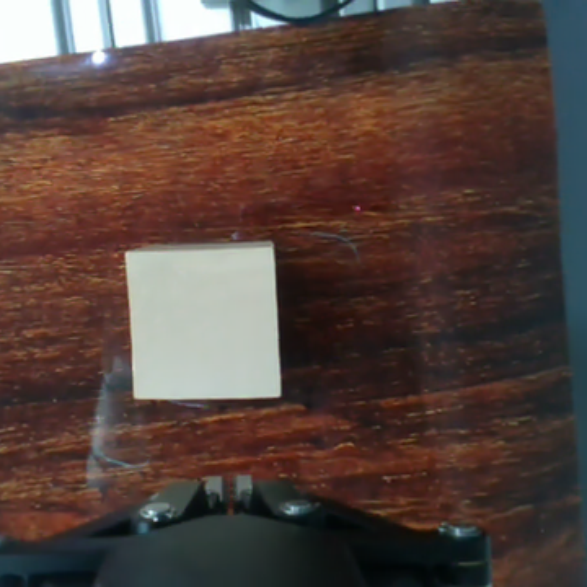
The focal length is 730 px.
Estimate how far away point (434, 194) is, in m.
0.34
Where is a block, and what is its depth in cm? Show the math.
Location: (201, 286)
Edge pixels: (199, 245), (206, 398)
Apparent span = sqrt((206 - 199)**2 + (398 - 245)**2) = 153 px
Actual span ~ 6.0 cm
Depth = focal length * actual span / apparent span = 730 * 6.0 / 153 = 28.6 cm
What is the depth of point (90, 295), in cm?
34.7
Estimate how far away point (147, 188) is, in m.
0.34
